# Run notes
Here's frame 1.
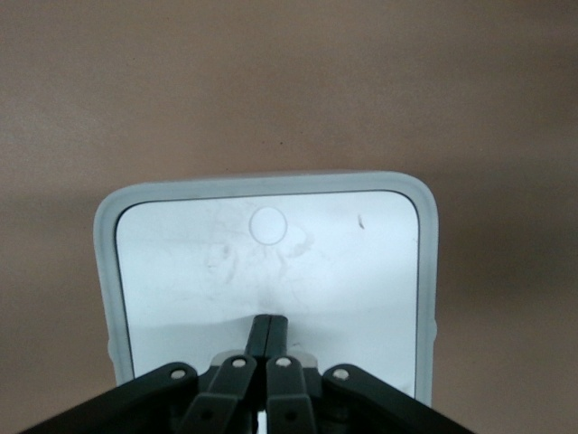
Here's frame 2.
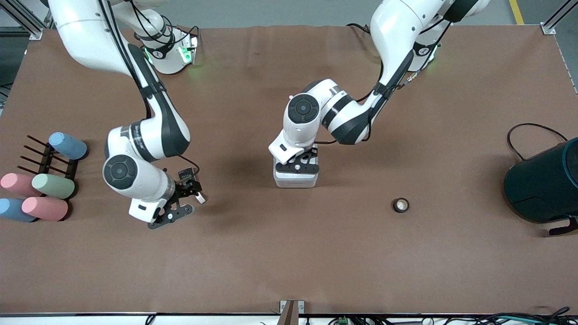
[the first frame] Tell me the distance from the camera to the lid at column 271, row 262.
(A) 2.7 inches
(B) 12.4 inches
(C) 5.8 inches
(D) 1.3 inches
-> (C) 5.8 inches
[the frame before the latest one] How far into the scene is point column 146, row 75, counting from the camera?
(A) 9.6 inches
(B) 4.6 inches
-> (A) 9.6 inches
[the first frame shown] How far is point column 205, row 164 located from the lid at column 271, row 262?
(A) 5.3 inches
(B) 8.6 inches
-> (A) 5.3 inches
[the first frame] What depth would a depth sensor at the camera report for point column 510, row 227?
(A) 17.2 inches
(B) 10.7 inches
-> (B) 10.7 inches
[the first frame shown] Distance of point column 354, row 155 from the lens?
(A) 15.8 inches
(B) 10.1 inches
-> (B) 10.1 inches
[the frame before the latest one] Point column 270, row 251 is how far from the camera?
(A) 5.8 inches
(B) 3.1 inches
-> (A) 5.8 inches
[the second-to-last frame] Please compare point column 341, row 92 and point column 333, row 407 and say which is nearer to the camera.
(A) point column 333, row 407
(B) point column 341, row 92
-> (A) point column 333, row 407
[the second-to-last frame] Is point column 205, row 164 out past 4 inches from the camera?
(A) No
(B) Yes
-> (B) Yes
